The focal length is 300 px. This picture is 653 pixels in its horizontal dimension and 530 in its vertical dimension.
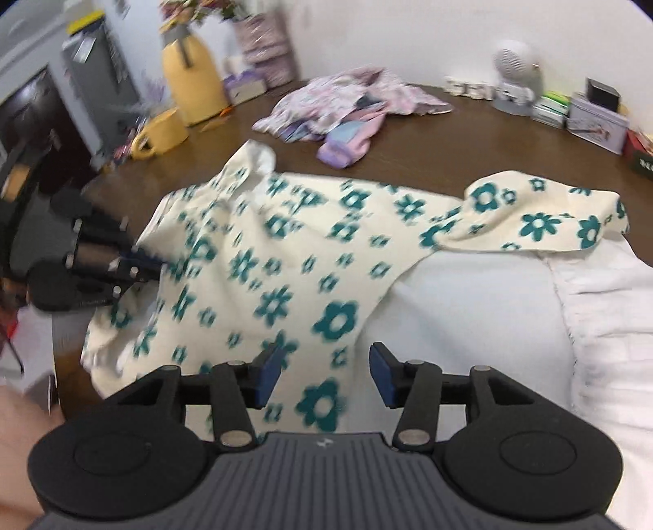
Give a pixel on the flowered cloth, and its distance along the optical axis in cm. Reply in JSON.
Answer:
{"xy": [285, 261], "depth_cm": 24.9}

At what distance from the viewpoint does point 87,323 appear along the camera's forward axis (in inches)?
10.63

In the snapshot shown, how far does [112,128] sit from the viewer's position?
215.3 cm

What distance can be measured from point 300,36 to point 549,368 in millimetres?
923

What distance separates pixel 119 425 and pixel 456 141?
1.389ft

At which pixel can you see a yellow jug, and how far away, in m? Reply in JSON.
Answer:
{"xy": [191, 77], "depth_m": 0.604}

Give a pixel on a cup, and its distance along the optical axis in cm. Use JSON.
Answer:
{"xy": [161, 133], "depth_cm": 57.2}

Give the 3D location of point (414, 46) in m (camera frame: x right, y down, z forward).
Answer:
(0.190, -0.481, 0.495)

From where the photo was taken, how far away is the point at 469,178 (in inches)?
11.36

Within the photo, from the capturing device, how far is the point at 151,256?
25.4cm

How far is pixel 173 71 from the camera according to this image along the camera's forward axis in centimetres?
57.9

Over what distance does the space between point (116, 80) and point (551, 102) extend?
3284mm

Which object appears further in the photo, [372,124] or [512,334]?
[372,124]

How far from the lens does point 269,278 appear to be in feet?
0.792

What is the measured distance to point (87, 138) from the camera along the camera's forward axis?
2.681m

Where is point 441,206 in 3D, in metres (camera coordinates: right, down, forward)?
(0.101, -0.058, 0.249)

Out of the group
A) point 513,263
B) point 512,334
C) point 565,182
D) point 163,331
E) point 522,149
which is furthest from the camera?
point 522,149

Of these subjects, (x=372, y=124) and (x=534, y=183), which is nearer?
(x=534, y=183)

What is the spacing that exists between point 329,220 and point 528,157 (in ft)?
0.882

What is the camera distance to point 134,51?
1.634 meters
